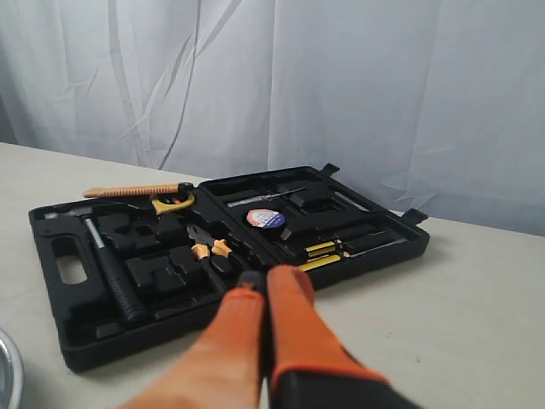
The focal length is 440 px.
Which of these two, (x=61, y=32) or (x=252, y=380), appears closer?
(x=252, y=380)

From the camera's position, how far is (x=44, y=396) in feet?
1.11

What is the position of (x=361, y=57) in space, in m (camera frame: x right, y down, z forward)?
(0.136, -0.225, 0.663)

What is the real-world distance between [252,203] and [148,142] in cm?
30.6

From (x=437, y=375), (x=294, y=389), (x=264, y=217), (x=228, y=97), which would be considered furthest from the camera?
(x=228, y=97)

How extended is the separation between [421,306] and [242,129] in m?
0.44

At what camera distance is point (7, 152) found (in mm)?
781

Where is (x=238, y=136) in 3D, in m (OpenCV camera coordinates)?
(-0.060, -0.121, 0.774)

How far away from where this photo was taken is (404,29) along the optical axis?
2.068 ft

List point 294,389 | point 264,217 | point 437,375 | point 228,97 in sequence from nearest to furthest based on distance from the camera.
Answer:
point 294,389, point 437,375, point 264,217, point 228,97

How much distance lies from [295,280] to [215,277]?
1.139 feet

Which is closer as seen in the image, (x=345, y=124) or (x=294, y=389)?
(x=294, y=389)

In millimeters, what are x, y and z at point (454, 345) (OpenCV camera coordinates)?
(170, 131, 420)

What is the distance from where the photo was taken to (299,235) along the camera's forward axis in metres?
0.54

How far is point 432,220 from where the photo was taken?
25.73 inches

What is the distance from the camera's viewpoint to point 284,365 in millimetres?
75

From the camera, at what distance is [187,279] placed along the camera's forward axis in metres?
0.45

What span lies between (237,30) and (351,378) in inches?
27.35

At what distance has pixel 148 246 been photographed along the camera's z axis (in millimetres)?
501

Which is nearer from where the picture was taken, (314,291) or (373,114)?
(314,291)

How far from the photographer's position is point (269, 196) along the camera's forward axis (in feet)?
2.16

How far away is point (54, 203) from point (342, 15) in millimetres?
498

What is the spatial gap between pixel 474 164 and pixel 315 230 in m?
0.30
